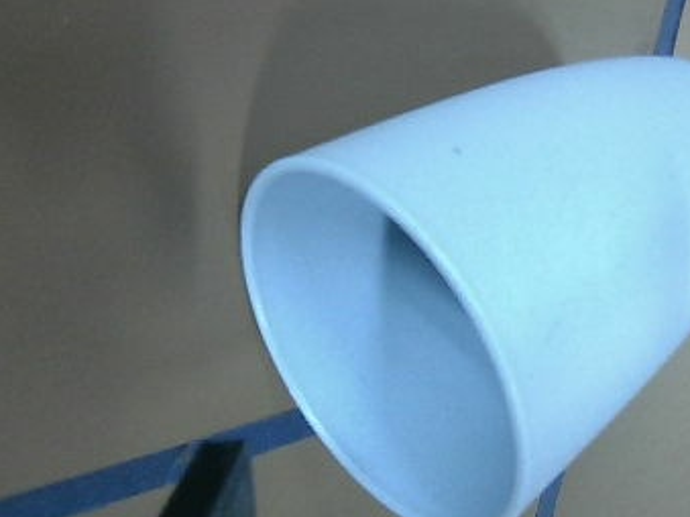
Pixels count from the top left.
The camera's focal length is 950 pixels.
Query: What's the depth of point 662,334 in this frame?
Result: 18.3 cm
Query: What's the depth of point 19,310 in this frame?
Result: 18.2 cm
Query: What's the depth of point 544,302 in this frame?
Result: 15.5 cm
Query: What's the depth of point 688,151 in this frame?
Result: 18.7 cm
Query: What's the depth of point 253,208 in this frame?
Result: 18.8 cm
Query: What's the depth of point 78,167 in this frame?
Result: 17.6 cm
